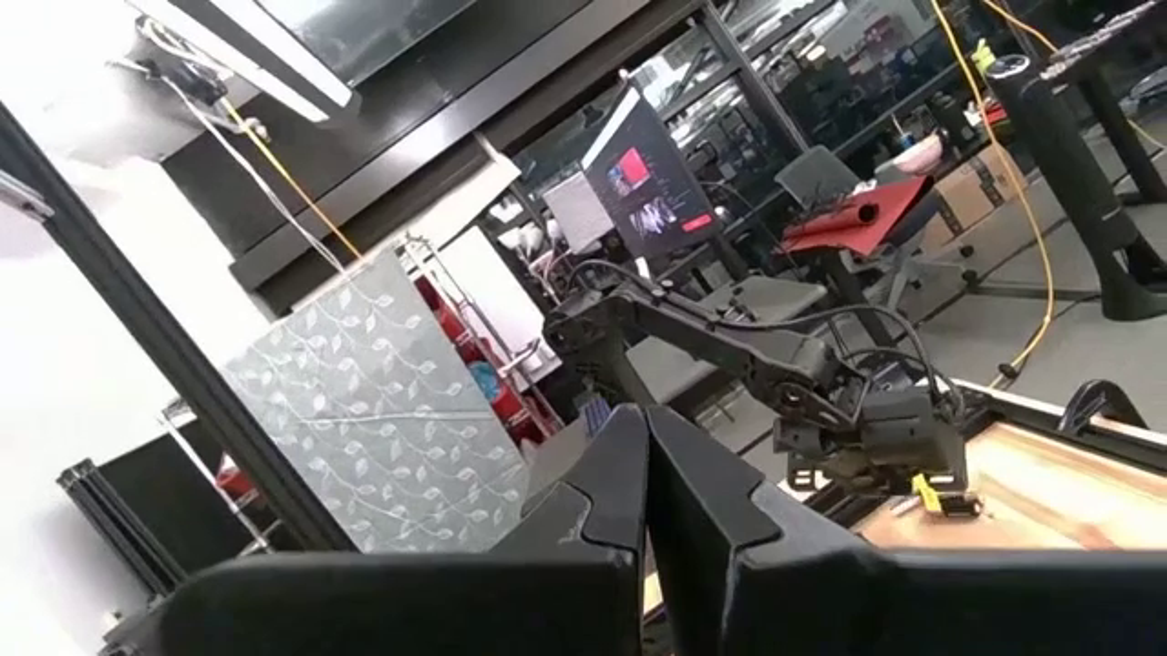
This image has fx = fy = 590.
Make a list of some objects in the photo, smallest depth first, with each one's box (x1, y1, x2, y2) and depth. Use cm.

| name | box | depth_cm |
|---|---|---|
| computer monitor | [582, 86, 718, 259] | 127.7 |
| gray leaf-patterned curtain | [224, 251, 527, 552] | 224.4 |
| red desk | [782, 177, 932, 348] | 224.4 |
| pink bowl | [892, 133, 943, 175] | 234.0 |
| computer monitor | [543, 171, 614, 253] | 322.9 |
| cardboard box | [921, 148, 1027, 253] | 331.4 |

